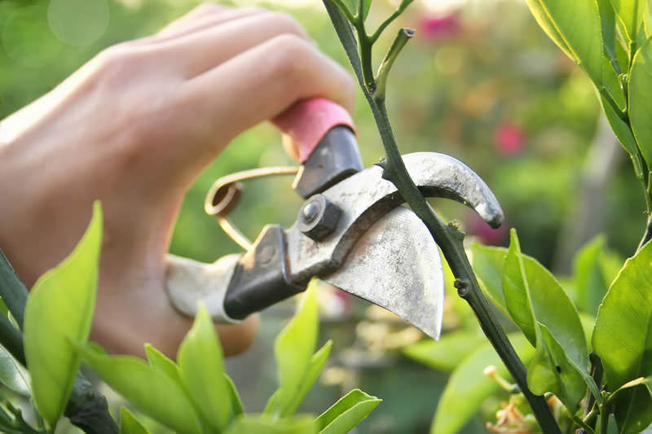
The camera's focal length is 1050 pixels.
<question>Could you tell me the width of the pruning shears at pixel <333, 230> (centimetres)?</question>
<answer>7cm</answer>
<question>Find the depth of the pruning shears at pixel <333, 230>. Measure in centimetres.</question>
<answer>35cm</answer>
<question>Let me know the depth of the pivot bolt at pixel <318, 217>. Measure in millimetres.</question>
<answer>357mm</answer>
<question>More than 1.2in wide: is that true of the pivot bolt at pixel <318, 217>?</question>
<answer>No</answer>
